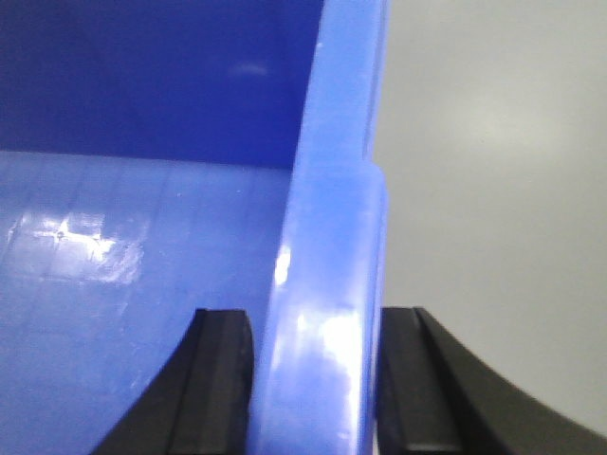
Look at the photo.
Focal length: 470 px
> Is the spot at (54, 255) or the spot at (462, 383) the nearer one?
The spot at (462, 383).
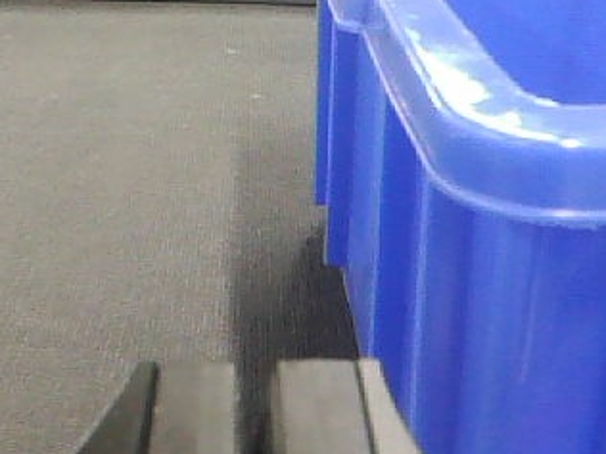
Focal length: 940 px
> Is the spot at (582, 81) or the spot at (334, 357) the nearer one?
The spot at (334, 357).
